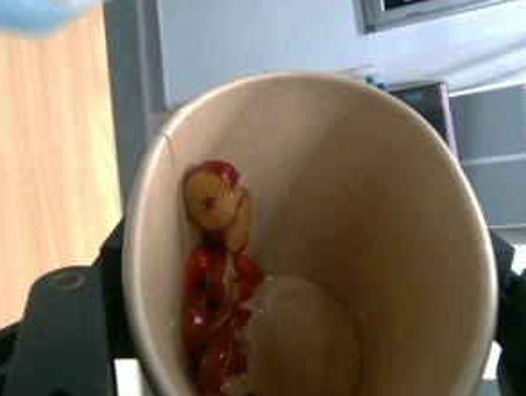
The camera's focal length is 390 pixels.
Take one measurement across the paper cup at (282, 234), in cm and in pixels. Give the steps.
Actual size ≈ 6.8 cm
Edges: (126, 234), (487, 234)
Size in the image = 487 - 126 = 361 px
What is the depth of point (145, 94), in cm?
162.1
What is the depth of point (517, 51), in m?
1.403
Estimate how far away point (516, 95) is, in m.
1.837
